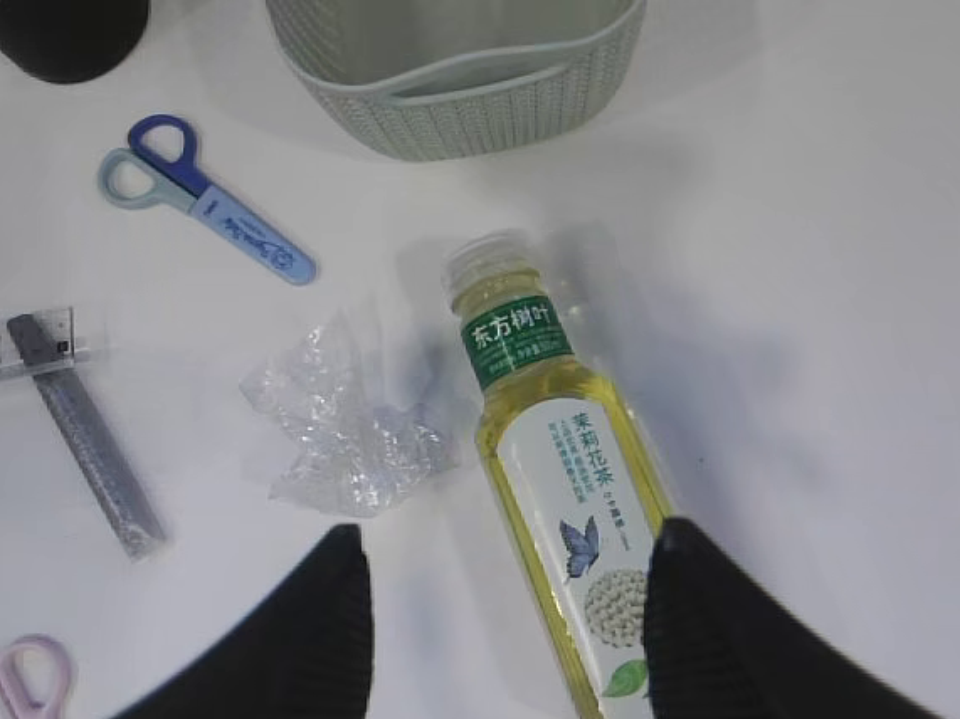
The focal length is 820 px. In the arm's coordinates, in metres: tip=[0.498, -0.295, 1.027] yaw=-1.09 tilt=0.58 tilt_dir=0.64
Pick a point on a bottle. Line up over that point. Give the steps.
Bottle: pixel (572, 477)
Spot straight below the gripper: (546, 513)
Offset right in the image ~ 0.010 m
Offset up in the image ~ 0.013 m
Image right, in the arm's axes = (cos(yaw), sin(yaw)) = (cos(-1.09), sin(-1.09)) = (0.462, -0.887)
Image up, in the arm's axes = (-sin(yaw), cos(yaw)) = (0.887, 0.462)
Move = offset right * image right + offset up * image up = 0.010 * (0.462, -0.887) + 0.013 * (0.887, 0.462) = (0.016, -0.003) m
New position = tip + move = (0.498, -0.295) + (0.016, -0.003) = (0.514, -0.298) m
Length of the move = sqrt(0.016**2 + (-0.003)**2) = 0.016 m
Lined up before the move (within 0.02 m)? 0.016 < 0.02, so yes
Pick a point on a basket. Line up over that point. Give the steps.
Basket: pixel (427, 79)
Spot straight below the gripper: (546, 513)
Offset right in the image ~ -0.040 m
Offset up in the image ~ 0.157 m
Image right, in the arm's axes = (cos(yaw), sin(yaw)) = (cos(-1.09), sin(-1.09)) = (0.462, -0.887)
Image up, in the arm's axes = (-sin(yaw), cos(yaw)) = (0.887, 0.462)
Move = offset right * image right + offset up * image up = -0.040 * (0.462, -0.887) + 0.157 * (0.887, 0.462) = (0.121, 0.108) m
New position = tip + move = (0.498, -0.295) + (0.121, 0.108) = (0.619, -0.187) m
Length of the move = sqrt(0.121**2 + 0.108**2) = 0.162 m
Lined up before the move (within 0.02 m)? 0.162 >= 0.02, so no
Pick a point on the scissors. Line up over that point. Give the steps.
Scissors: pixel (180, 185)
Spot straight below the gripper: (546, 513)
Offset right in the image ~ -0.177 m
Offset up in the image ~ 0.158 m
Image right, in the arm's axes = (cos(yaw), sin(yaw)) = (cos(-1.09), sin(-1.09)) = (0.462, -0.887)
Image up, in the arm's axes = (-sin(yaw), cos(yaw)) = (0.887, 0.462)
Move = offset right * image right + offset up * image up = -0.177 * (0.462, -0.887) + 0.158 * (0.887, 0.462) = (0.058, 0.230) m
New position = tip + move = (0.498, -0.295) + (0.058, 0.230) = (0.556, -0.065) m
Length of the move = sqrt(0.058**2 + 0.230**2) = 0.237 m
Lined up before the move (within 0.02 m)? 0.237 >= 0.02, so no
